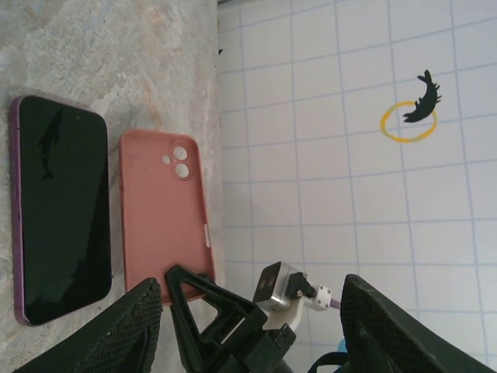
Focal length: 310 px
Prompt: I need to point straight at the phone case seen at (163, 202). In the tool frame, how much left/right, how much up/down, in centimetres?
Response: The in-plane displacement from the gripper axis to the phone case seen at (163, 202) amounts to 7.6 cm to the left and 6.2 cm down.

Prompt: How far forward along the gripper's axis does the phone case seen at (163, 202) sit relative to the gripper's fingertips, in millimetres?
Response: Ignoring sideways offset, the phone case seen at (163, 202) is ahead of the fingertips along the gripper's axis by 163 mm.

